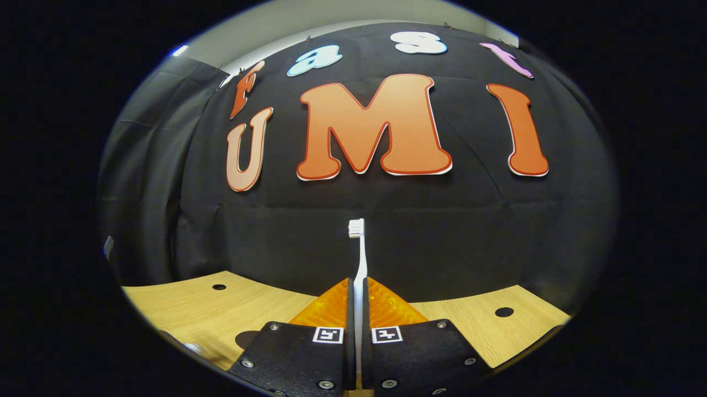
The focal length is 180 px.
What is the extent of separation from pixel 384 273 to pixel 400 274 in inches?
1.51

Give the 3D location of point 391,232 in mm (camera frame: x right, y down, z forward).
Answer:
(81, 74, 388)

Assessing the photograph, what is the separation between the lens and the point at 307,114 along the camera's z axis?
0.42 metres

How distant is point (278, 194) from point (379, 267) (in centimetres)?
35.2

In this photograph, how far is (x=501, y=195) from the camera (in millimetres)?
302

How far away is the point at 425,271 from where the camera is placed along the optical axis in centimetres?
37.1

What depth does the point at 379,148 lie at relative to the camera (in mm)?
376

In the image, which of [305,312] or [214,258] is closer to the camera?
[305,312]

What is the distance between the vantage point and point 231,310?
11.79 inches

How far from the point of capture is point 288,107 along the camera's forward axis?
1.457 ft

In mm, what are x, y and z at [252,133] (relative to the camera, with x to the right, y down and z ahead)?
(-360, -280, 499)

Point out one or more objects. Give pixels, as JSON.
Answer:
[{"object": "toothbrush", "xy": [363, 261]}]

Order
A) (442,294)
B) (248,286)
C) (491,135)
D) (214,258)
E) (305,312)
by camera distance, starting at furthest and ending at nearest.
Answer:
(214,258) > (248,286) > (442,294) > (491,135) > (305,312)

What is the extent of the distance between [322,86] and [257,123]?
0.882 feet

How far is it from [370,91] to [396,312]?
0.49 meters

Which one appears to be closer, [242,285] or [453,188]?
[453,188]

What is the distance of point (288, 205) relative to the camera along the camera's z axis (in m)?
0.46

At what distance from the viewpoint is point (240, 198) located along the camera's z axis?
1.737 feet
